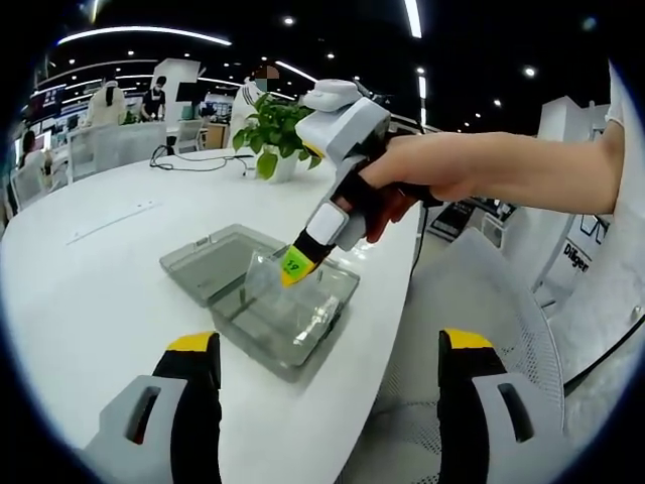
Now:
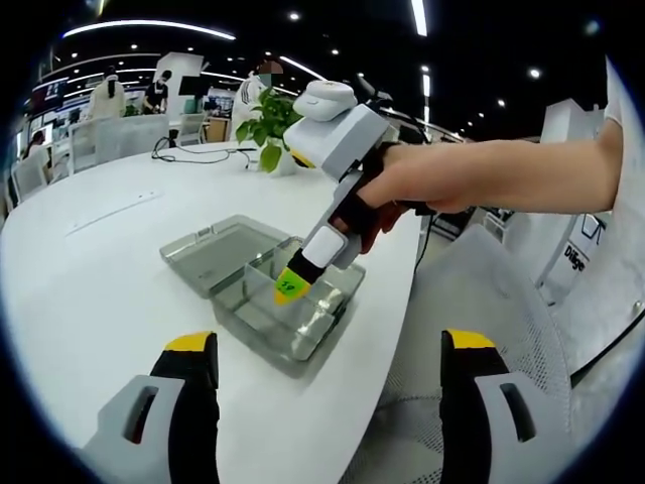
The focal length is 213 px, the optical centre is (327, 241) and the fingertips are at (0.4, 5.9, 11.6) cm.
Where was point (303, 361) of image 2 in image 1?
[299, 366]
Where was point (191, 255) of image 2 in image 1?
[190, 265]
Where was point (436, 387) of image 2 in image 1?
[433, 392]
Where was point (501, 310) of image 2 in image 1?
[497, 313]
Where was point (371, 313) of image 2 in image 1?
[366, 318]
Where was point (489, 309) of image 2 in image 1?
[485, 312]
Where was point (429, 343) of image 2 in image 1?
[426, 349]
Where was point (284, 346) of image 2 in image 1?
[281, 352]
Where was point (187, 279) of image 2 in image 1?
[186, 288]
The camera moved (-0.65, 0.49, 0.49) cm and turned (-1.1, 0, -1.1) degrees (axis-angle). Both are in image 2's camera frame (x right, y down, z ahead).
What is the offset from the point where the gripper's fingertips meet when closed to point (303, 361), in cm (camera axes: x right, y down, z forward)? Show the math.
Same point in image 1: (299, 366)
Lens distortion: too large to triangulate
Depth by eye ≈ 14.7 cm
Right of the camera ≈ -1.8 cm
Down from the camera ≈ 9.4 cm
From the fingertips = (right, down, depth) - fingertips = (-1.8, 9.4, 14.7) - (0.4, 5.9, 11.6) = (-2.2, 3.5, 3.1) cm
If I closed now, would that point be between the fingertips? no
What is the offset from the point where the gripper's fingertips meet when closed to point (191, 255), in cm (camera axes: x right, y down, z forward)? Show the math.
Same point in image 1: (190, 265)
Lens distortion: too large to triangulate
Depth by eye ≈ 23.5 cm
Right of the camera ≈ -17.5 cm
Down from the camera ≈ 1.9 cm
From the fingertips = (right, down, depth) - fingertips = (-17.5, 1.9, 23.5) - (0.4, 5.9, 11.6) = (-17.9, -4.0, 11.9) cm
If I closed now, would that point be between the fingertips? no
